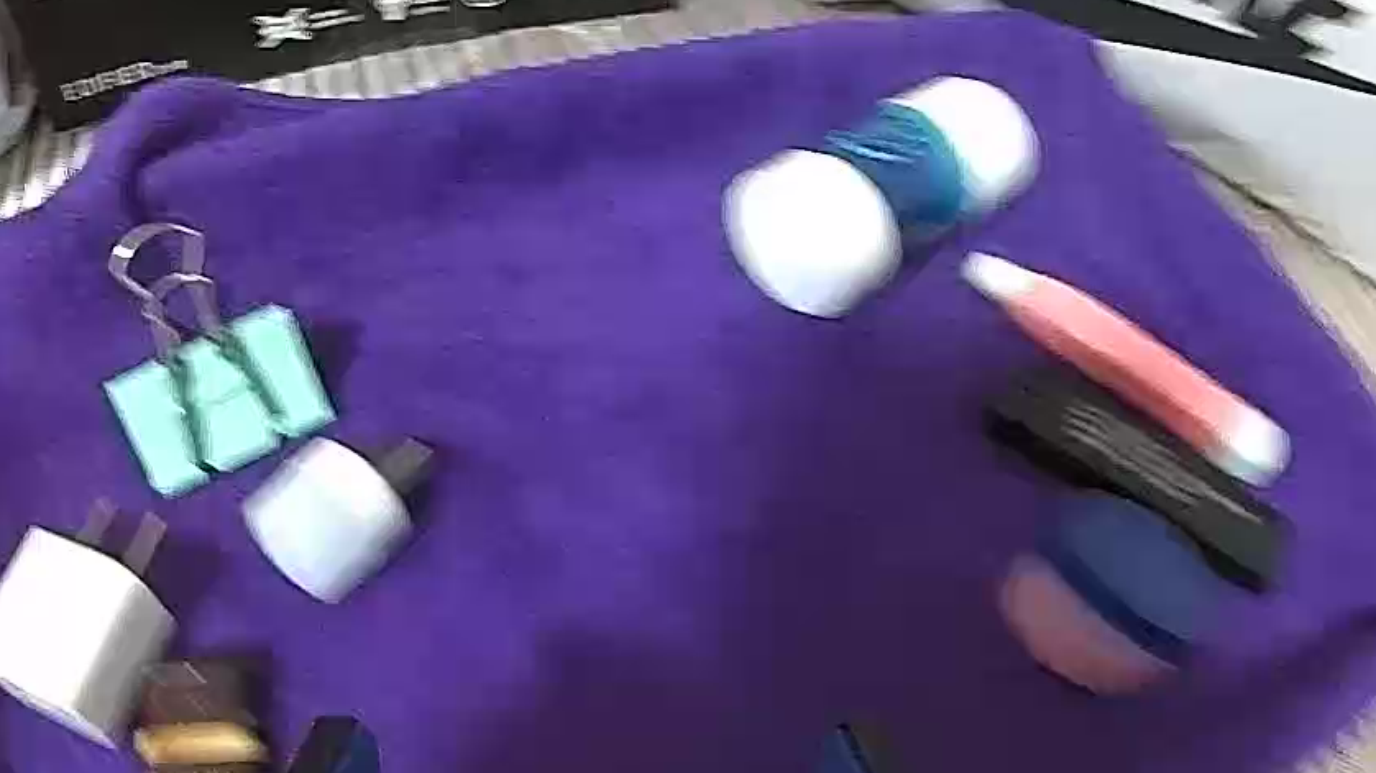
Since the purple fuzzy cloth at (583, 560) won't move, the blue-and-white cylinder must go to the left in the image to meet it.
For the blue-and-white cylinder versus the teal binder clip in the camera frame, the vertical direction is up.
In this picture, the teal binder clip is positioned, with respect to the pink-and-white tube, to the left.
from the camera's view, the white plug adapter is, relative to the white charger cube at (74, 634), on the right.
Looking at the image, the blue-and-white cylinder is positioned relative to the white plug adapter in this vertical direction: up.
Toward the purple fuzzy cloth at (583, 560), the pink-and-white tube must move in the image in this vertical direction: down.
